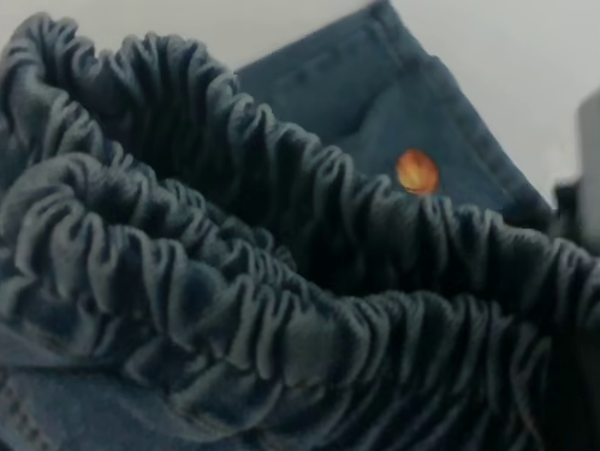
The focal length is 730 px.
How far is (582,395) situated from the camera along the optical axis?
0.330 ft

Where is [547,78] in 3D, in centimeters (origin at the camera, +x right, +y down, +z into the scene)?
(15.5, -9.2, 45.4)

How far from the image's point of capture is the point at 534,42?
0.459 metres

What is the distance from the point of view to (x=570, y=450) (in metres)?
0.090

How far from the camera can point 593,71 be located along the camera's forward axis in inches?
18.58

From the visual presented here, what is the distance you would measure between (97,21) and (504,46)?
24.0 cm

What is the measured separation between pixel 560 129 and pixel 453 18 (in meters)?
0.094

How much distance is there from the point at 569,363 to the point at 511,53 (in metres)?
0.372

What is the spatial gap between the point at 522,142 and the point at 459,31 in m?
0.076

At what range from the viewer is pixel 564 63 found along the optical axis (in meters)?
0.464

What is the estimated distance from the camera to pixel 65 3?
1.140ft

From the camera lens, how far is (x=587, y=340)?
0.116m

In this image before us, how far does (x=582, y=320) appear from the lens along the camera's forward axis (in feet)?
0.385

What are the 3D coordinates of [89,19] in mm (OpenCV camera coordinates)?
(-97, -96, 349)

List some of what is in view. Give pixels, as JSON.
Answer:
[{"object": "gathered elastic waistband", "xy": [306, 282]}]
